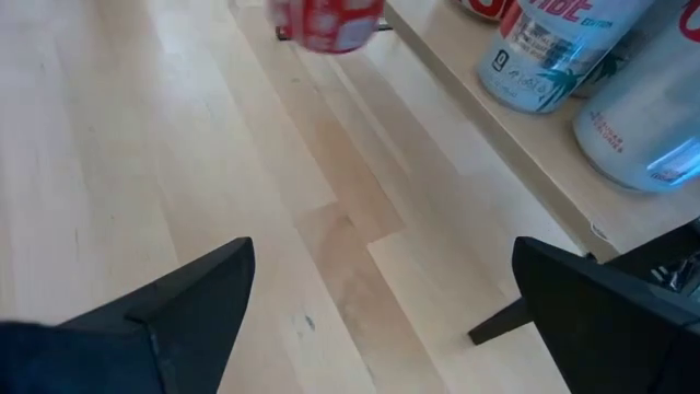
[INFO] range to the spot at 678,311: 6 centimetres
[INFO] camera distance difference the spot at 39,141 vs the spot at 586,373: 21 centimetres
[INFO] the spot at 98,276 depth: 24 centimetres
[INFO] farther one between the spot at 421,153 and the spot at 620,189: the spot at 421,153
[INFO] the spot at 643,212 depth value: 18 centimetres
[INFO] real distance the spot at 421,153 to the spot at 643,212: 22 centimetres
[INFO] estimated 3D distance, the spot at 620,189 to the spot at 678,311: 15 centimetres
